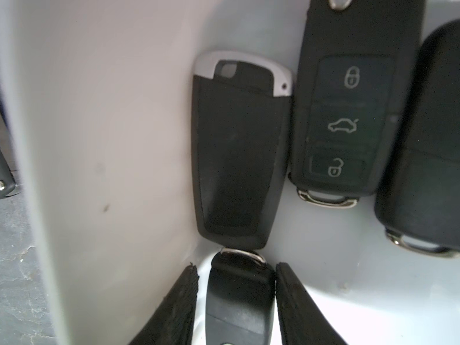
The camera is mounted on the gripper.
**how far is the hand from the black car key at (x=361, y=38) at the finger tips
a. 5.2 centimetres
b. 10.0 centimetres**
b

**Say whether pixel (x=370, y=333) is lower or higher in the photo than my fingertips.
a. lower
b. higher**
a

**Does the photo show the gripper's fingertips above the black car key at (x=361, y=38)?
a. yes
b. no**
b

